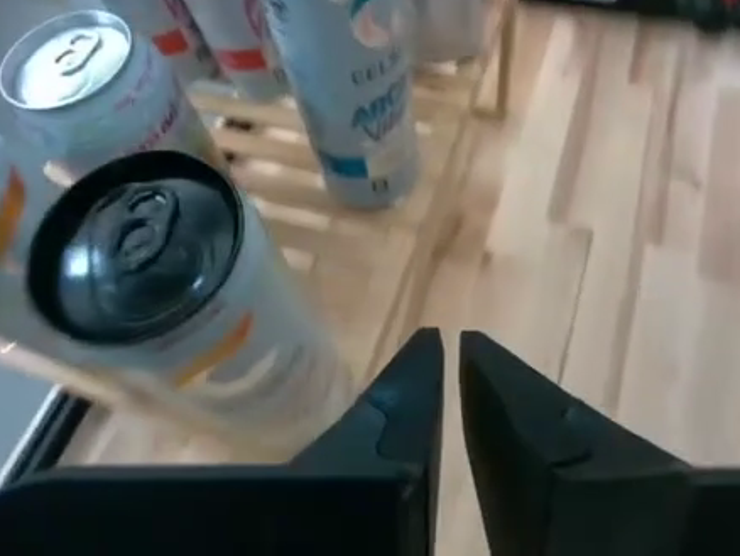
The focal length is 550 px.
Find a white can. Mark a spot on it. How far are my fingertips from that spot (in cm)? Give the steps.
Where the fingertips would meet: pixel (450, 352), depth ≈ 11.0 cm
White can: pixel (88, 85), depth ≈ 20.8 cm
Forward = object depth − fingertip depth = 20.8 − 11.0 = 9.8 cm
Right of the fingertips ≈ -13.0 cm
Down from the fingertips ≈ -8.5 cm
Total distance = √(forward² + right² + down²) = √(9.8² + (-13.0)² + (-8.5)²) = 18.4 cm
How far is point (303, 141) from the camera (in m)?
0.346
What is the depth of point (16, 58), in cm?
21.9
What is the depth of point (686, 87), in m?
0.545
